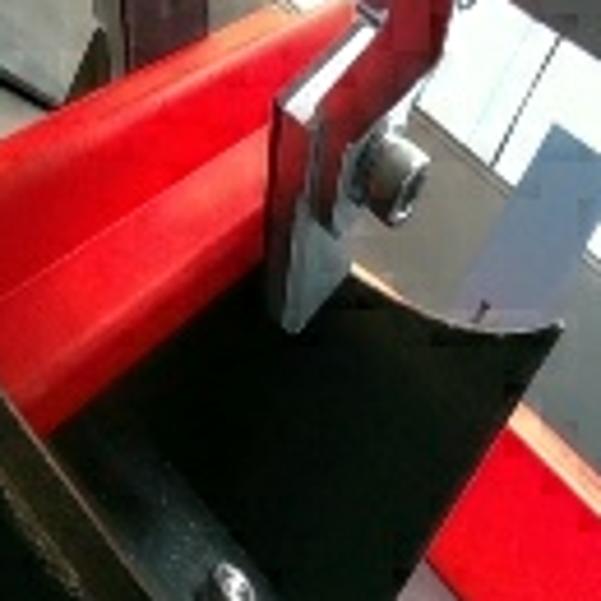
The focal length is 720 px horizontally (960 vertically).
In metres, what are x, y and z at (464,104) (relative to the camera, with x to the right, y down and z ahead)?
(0.479, -0.436, 2.256)

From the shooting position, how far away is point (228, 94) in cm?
13.1

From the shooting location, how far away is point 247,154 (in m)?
0.135

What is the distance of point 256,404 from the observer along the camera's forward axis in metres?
0.158

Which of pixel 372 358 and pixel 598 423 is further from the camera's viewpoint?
pixel 598 423

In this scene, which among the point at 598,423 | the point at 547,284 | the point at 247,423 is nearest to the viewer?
the point at 247,423

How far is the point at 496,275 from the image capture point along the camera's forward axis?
391 mm

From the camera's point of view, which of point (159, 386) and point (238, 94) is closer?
point (238, 94)

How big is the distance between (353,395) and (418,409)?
0.013 metres

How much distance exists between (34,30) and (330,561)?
33.7 centimetres

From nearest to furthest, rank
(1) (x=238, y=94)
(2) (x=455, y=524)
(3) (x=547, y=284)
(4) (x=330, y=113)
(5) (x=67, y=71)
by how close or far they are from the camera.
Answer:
(4) (x=330, y=113) < (1) (x=238, y=94) < (2) (x=455, y=524) < (3) (x=547, y=284) < (5) (x=67, y=71)

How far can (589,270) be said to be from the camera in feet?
1.846

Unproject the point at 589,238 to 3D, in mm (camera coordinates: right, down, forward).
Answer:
(139, -22, 375)

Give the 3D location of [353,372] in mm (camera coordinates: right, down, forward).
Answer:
(11, 11, 152)

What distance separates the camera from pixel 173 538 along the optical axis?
0.460ft

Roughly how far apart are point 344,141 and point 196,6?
48mm

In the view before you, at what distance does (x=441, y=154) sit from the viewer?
23.64 inches

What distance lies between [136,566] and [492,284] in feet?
0.980

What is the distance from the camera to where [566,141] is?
386 millimetres

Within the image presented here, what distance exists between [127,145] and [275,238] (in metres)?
0.027

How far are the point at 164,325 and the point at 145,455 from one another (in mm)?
52

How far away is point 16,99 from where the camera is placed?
0.376 m
